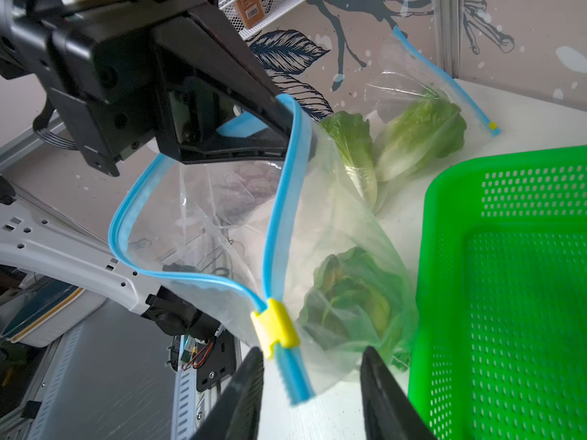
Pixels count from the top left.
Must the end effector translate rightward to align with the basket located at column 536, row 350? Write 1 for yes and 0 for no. 1
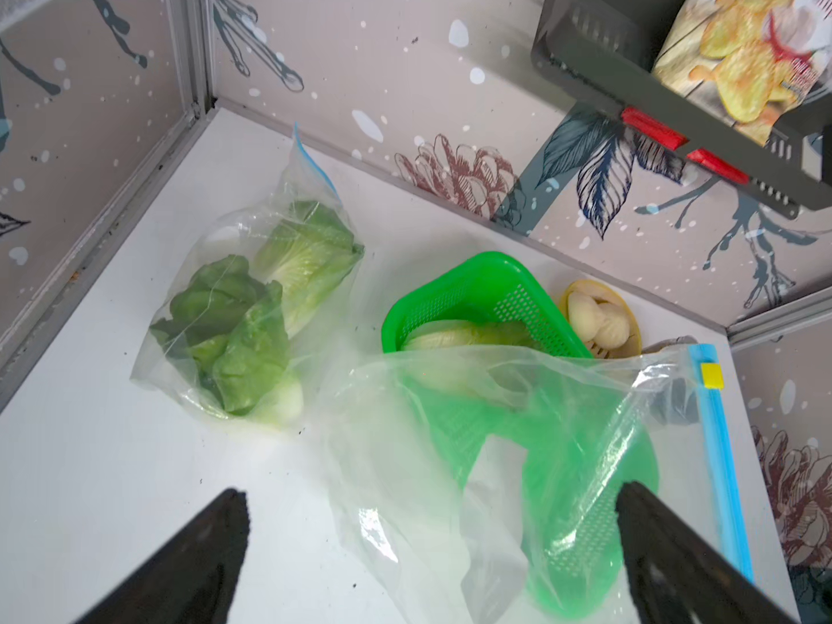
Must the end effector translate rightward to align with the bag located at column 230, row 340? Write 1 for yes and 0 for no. 0
